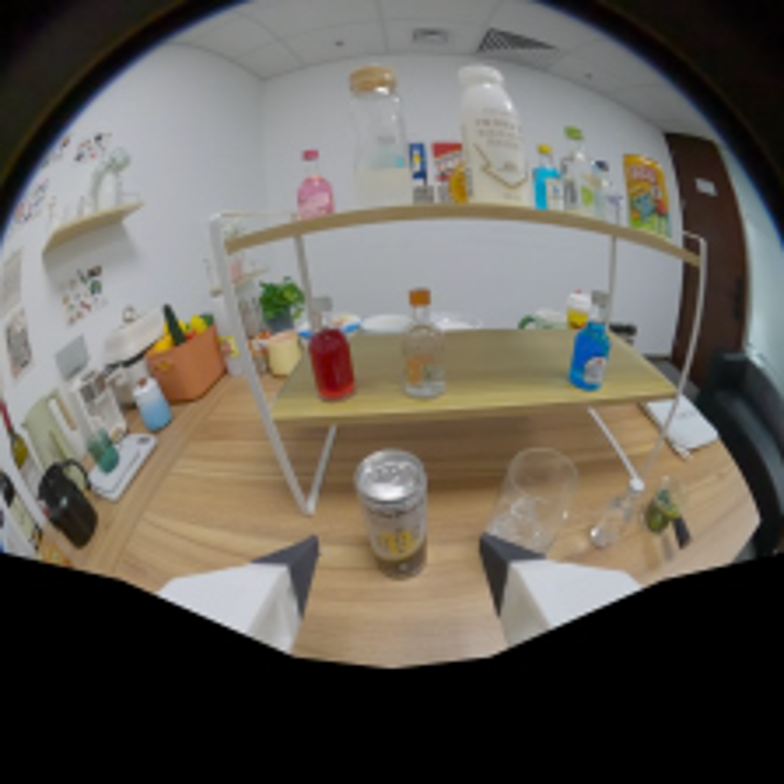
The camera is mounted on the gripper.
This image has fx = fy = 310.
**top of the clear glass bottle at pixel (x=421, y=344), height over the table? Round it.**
25 centimeters

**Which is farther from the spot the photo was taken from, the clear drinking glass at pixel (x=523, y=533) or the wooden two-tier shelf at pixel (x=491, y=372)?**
the wooden two-tier shelf

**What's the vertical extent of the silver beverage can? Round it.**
14 centimeters

